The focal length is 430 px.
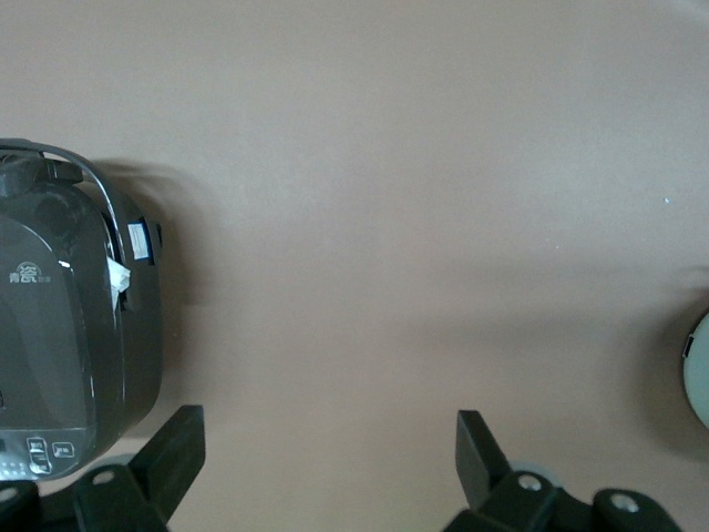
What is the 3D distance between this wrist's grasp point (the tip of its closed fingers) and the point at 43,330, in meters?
0.421

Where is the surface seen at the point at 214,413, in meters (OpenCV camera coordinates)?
(-0.221, 0.220, 0.658)

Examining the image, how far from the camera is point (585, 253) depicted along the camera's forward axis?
0.605m

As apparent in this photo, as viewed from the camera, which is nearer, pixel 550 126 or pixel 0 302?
pixel 0 302

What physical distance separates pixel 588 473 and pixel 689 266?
1.105 ft

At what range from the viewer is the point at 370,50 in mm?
583

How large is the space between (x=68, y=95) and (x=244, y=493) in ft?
2.122

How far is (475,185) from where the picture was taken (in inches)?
23.61

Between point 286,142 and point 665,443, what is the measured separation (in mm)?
707

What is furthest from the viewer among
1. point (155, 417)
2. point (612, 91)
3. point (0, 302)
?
point (155, 417)

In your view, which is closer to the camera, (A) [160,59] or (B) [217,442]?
(A) [160,59]

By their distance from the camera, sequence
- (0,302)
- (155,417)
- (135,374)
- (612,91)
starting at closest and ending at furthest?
(0,302) < (135,374) < (612,91) < (155,417)

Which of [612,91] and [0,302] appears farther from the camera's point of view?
[612,91]

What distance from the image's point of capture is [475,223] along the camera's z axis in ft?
1.988

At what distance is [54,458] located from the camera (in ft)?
1.546

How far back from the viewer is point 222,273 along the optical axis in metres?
0.630

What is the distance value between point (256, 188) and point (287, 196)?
0.046m

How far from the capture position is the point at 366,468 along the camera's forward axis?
2.156ft

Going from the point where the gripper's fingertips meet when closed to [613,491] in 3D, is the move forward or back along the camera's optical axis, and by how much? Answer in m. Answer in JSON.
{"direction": "back", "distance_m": 0.038}

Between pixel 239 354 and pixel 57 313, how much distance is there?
258 mm

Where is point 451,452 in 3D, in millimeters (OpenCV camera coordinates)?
(141, 275, 647)

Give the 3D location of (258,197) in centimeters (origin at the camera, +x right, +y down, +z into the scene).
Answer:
(-14.2, -10.4, 61.5)

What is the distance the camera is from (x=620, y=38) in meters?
0.568

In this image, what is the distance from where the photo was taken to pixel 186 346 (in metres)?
0.646

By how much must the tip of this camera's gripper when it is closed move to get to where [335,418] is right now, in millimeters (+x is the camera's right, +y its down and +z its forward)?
(-24, 161, 485)

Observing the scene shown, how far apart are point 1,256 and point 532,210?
0.631 metres

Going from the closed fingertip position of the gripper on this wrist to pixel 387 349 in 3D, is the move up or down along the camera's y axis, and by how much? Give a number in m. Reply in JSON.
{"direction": "down", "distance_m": 0.053}
